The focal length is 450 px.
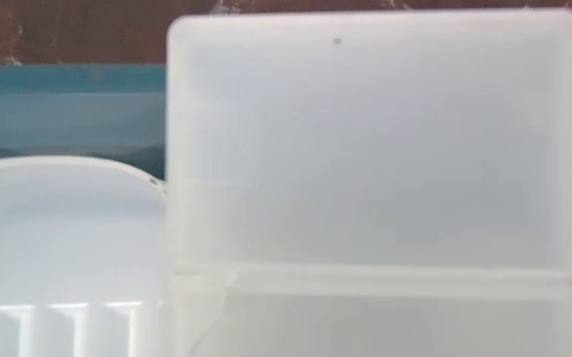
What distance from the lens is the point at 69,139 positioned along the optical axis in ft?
0.426

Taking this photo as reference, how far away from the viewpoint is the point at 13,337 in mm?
130

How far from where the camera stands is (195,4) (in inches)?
7.93

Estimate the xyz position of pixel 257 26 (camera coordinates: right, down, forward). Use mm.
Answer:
(-4, -23, 81)

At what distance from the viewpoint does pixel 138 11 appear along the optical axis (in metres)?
0.203

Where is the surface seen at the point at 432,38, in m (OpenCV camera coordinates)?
(0.023, -0.020, 0.071)

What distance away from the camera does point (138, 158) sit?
5.23 inches

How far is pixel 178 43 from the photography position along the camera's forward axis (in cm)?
8.5

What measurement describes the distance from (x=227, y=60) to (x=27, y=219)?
0.085m

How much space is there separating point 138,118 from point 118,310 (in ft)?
0.156

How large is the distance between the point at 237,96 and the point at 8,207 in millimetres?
88

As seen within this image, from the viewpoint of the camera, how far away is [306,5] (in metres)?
0.196

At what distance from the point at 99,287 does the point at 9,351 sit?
27mm

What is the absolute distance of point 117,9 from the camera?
204mm

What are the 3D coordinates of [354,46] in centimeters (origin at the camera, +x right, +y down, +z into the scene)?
(1.1, -1.9, 7.4)

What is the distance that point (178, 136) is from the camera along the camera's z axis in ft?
0.270
